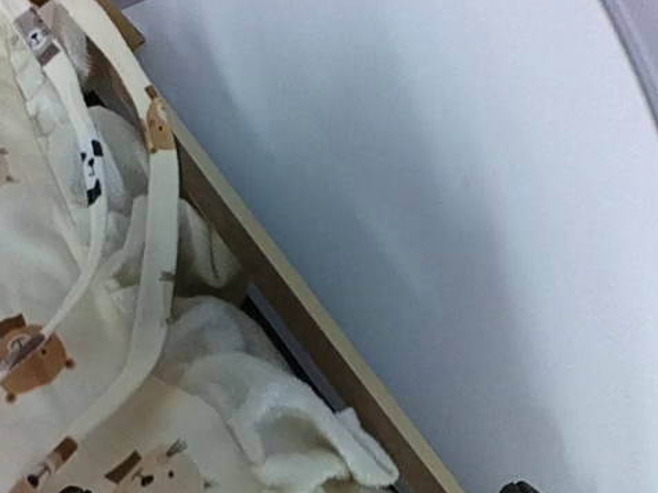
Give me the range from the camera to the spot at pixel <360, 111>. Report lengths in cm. ~26.9 centimeters
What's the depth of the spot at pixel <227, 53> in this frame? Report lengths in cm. ~28.2 centimeters
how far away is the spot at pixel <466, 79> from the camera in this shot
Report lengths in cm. ~26.5 centimeters
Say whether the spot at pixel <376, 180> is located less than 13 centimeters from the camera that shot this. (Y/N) N
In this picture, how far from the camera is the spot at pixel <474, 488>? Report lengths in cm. ~23.4 centimeters
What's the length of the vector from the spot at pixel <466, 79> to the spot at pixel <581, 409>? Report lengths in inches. ~8.0 inches
